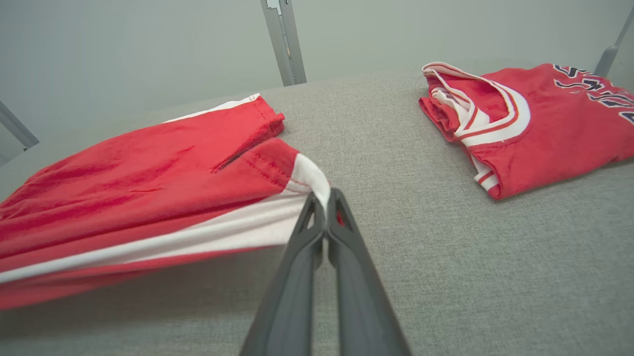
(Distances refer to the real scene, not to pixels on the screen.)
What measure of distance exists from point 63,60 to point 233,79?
519 mm

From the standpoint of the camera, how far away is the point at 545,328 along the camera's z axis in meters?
0.131

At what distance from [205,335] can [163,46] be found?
2.631 feet

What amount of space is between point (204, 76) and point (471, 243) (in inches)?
31.99

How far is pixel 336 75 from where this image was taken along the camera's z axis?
0.748 metres

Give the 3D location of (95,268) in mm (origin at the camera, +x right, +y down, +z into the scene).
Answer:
(-110, 45, 115)

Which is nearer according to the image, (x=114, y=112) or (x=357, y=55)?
(x=357, y=55)

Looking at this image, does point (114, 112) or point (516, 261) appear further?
point (114, 112)

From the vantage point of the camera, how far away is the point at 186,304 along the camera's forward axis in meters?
0.171

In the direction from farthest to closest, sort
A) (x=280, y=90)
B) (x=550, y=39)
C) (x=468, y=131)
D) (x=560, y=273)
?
(x=550, y=39) → (x=280, y=90) → (x=468, y=131) → (x=560, y=273)

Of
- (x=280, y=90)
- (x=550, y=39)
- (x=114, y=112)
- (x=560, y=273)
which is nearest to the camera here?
(x=560, y=273)

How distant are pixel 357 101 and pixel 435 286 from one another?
9.89 inches

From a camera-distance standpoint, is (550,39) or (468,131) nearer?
(468,131)

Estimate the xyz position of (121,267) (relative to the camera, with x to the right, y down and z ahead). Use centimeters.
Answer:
(-9.4, 4.4, 11.3)

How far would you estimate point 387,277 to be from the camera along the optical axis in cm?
16.3

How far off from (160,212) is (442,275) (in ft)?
0.559

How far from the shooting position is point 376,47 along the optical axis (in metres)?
0.701

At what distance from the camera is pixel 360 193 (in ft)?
0.693

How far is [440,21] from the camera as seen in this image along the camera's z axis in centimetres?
65.8

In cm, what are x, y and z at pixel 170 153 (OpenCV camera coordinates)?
(-16.2, -2.6, 26.4)

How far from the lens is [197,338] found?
6.17 inches

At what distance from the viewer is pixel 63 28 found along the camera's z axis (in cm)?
63.2

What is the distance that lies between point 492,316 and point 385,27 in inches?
28.79
